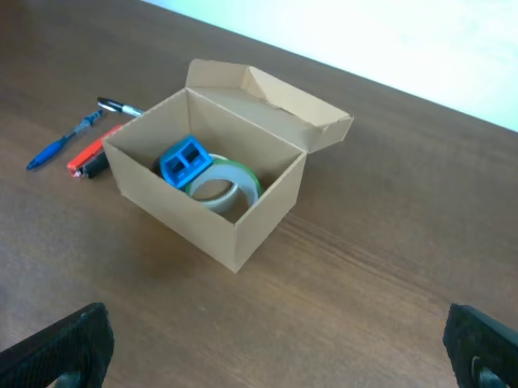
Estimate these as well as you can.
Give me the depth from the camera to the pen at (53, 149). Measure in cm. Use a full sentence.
The pen at (53, 149) lies at roughly 49.4cm from the camera.
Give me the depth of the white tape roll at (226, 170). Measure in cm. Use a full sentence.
The white tape roll at (226, 170) lies at roughly 42.0cm from the camera.
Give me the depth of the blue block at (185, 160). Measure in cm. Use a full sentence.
The blue block at (185, 160) lies at roughly 40.0cm from the camera.
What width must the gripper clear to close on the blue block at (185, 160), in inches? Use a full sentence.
For the blue block at (185, 160), the width is 2.1in.
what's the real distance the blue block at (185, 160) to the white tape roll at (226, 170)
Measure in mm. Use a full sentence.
The 3D distance between the blue block at (185, 160) and the white tape roll at (226, 170) comes to 50mm.
